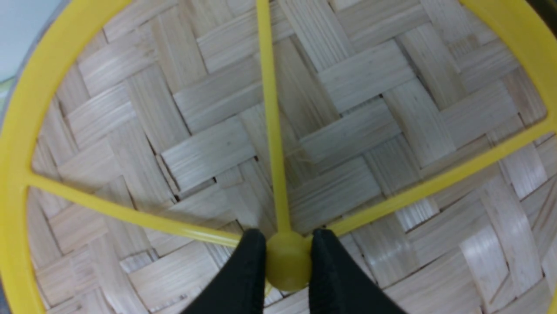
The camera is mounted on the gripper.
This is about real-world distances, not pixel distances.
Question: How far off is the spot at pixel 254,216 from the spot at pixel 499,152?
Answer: 7.8 cm

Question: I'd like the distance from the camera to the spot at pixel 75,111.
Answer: 12.5 cm

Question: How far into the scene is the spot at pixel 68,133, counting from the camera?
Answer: 12.5 cm

